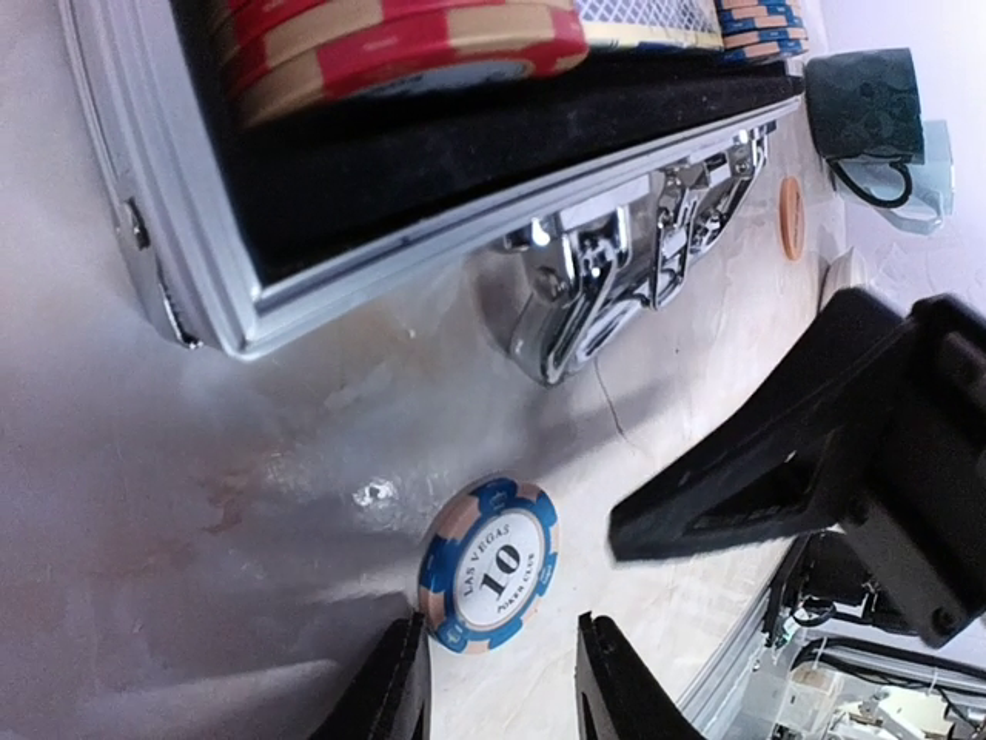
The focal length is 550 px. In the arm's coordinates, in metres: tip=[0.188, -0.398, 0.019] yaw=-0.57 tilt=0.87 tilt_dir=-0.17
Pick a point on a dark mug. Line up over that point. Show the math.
Dark mug: pixel (865, 99)
Going straight down, the gripper lands at: (456, 616)
Gap right in the image ~ 0.339 m
Gap up in the image ~ 0.201 m
Image right, in the arm's axes = (cos(yaw), sin(yaw)) = (cos(-0.57), sin(-0.57)) = (0.842, -0.540)
Image up, in the arm's axes = (-sin(yaw), cos(yaw)) = (0.540, 0.842)
Move = gap right * image right + gap up * image up = 0.339 * (0.842, -0.540) + 0.201 * (0.540, 0.842) = (0.394, -0.014) m
New position = tip + move = (0.188, -0.398) + (0.394, -0.014) = (0.582, -0.412) m
Distance to move = sqrt(0.394**2 + (-0.014)**2) = 0.394 m
Lined up before moving (within 0.02 m)? 0.394 >= 0.02, so no
